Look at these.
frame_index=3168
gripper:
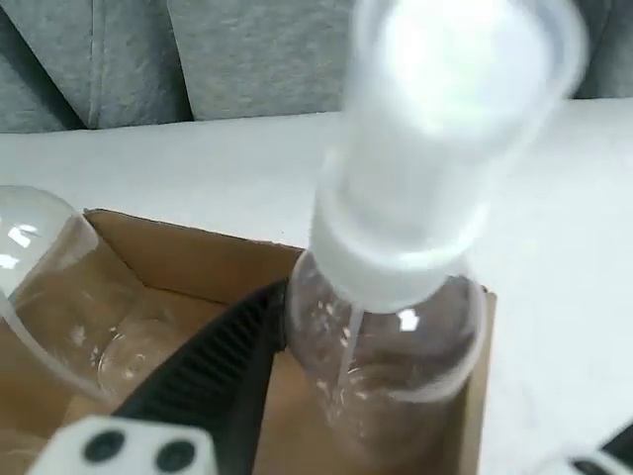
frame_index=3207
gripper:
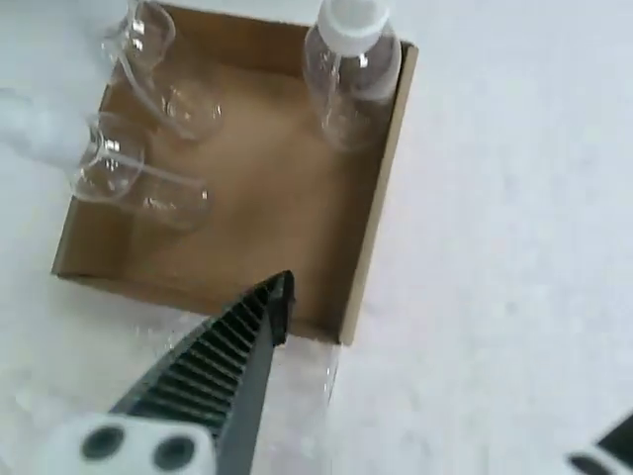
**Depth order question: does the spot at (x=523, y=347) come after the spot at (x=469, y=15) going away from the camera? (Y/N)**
N

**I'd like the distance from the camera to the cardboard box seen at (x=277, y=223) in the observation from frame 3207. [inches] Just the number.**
10.9

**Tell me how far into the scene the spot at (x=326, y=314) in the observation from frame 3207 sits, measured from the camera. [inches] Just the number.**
10.3

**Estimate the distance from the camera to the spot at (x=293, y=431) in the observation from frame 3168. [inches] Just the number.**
6.7

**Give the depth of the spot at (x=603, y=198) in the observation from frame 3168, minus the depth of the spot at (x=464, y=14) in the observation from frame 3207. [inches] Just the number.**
-2.8

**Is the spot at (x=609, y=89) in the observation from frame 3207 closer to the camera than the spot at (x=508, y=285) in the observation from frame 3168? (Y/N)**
N

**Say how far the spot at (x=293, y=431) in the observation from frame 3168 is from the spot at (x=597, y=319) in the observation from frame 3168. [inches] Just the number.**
5.0

